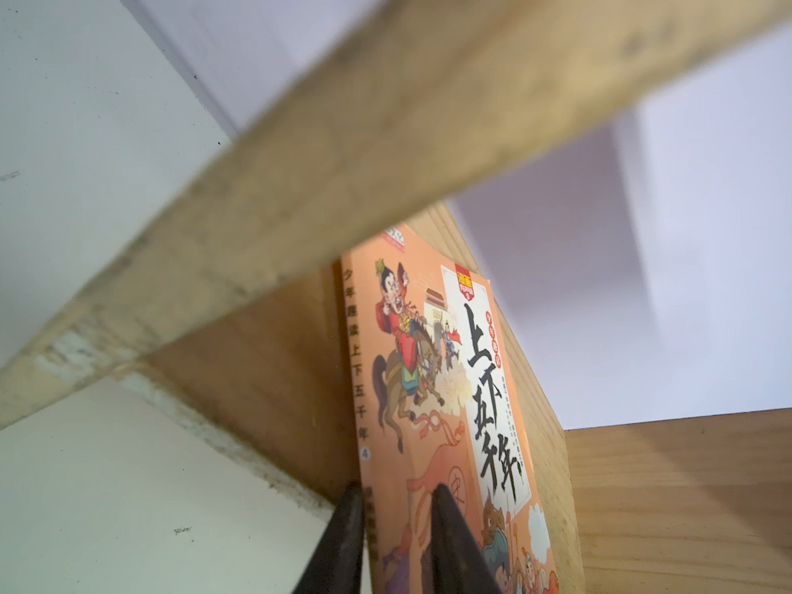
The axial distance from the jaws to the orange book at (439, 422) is 3 cm.
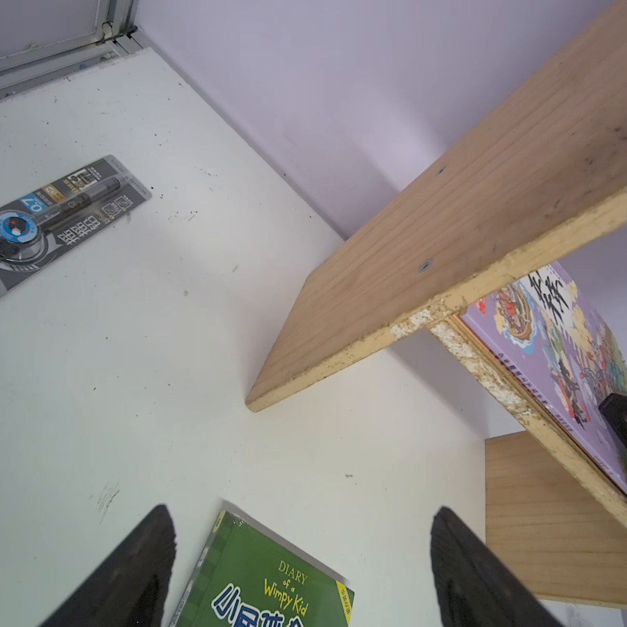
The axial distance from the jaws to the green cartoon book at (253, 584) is 10 cm.
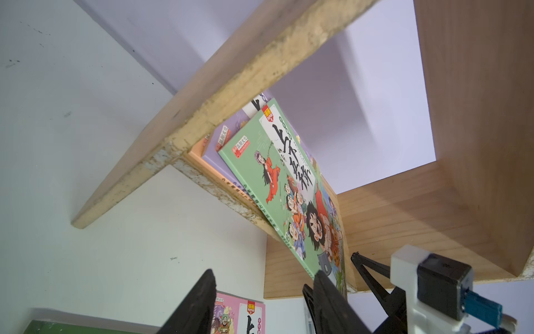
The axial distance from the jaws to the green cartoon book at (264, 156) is 12 cm.
